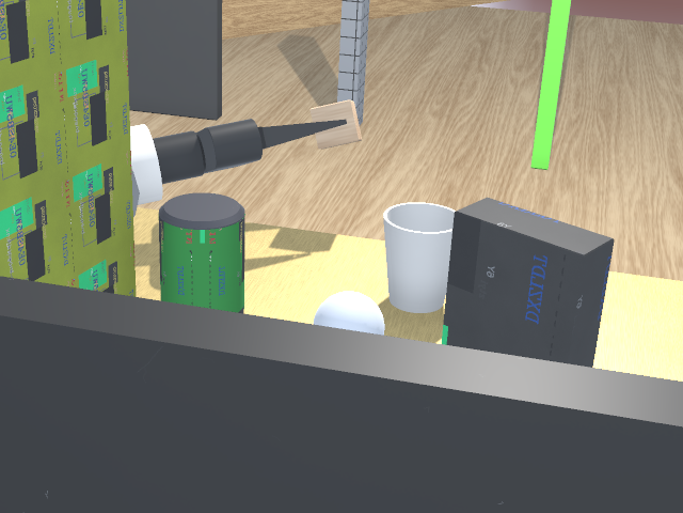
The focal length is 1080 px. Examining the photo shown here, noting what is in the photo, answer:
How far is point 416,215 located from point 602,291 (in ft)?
0.994

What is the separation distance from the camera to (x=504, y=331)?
2.305 feet

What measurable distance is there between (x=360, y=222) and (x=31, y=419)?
243.9cm

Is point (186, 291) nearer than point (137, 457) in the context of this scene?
No

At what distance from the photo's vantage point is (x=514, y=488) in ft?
0.830

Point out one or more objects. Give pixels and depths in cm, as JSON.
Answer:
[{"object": "cup", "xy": [417, 254], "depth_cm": 91.3}, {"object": "can", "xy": [203, 251], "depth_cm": 80.2}, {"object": "block", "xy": [338, 131], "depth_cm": 106.4}]

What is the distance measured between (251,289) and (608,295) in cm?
32.7

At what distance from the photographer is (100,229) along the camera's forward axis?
0.786m

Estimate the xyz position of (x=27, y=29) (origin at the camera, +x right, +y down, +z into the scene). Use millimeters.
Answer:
(-196, -141, 667)

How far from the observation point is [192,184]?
289.7 cm

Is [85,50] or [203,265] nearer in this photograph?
[85,50]

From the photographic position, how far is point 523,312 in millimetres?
688

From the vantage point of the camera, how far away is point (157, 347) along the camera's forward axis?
260 millimetres

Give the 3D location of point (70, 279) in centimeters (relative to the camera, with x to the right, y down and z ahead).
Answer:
(-19.3, 1.6, 76.6)

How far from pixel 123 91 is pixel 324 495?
560 mm

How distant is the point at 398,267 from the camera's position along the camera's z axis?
0.928 metres

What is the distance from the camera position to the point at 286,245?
1.062m

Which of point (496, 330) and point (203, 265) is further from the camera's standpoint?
point (203, 265)
